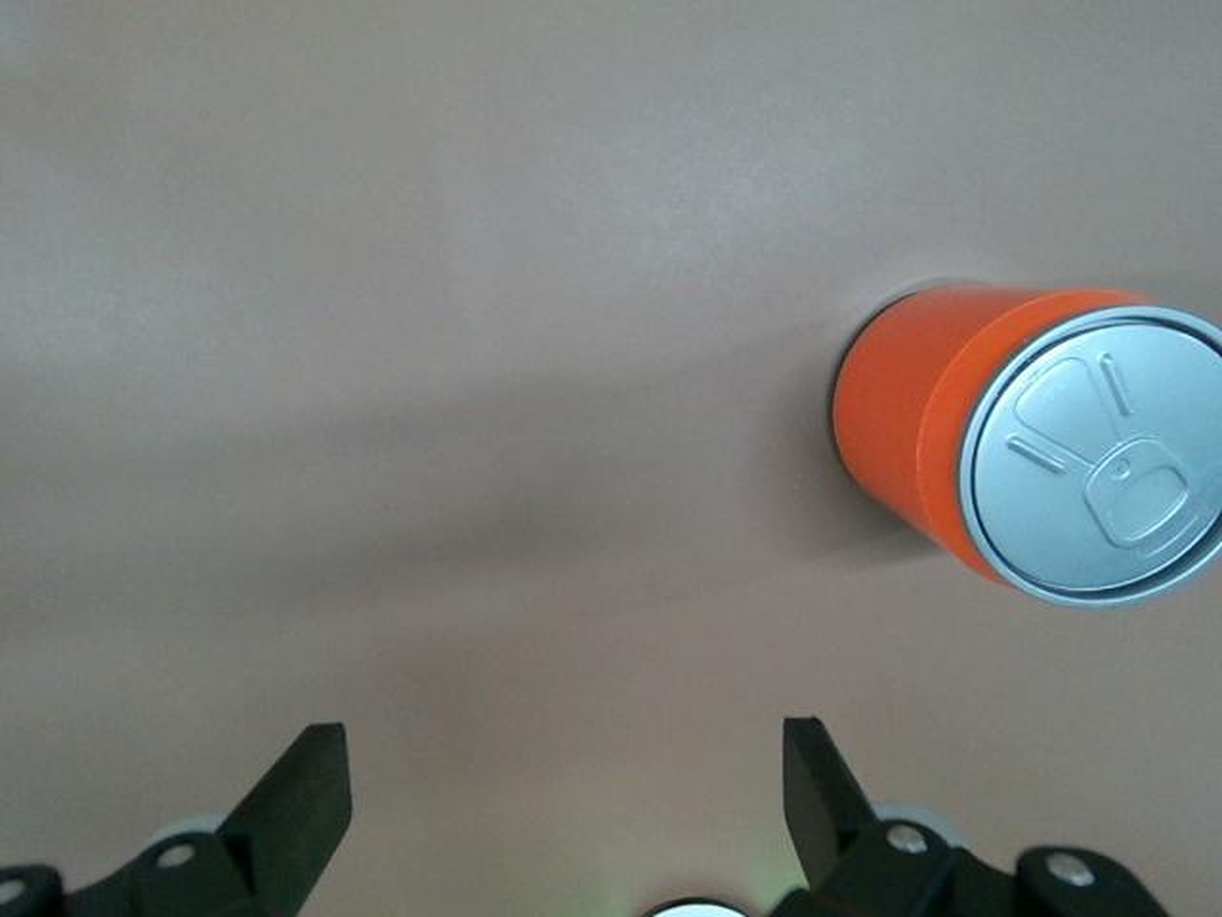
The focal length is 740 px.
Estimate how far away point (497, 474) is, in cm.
59.8
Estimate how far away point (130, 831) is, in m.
0.674
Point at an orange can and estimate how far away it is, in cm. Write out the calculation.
Location: (1037, 428)
Edge pixels: (1027, 289), (1027, 591)
Apparent size = 591 − 289 = 302 px
Actual size ≈ 16.9 cm
Depth = focal length × actual size / apparent size = 740 × 16.9 / 302 = 41.4 cm
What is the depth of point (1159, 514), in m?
0.398
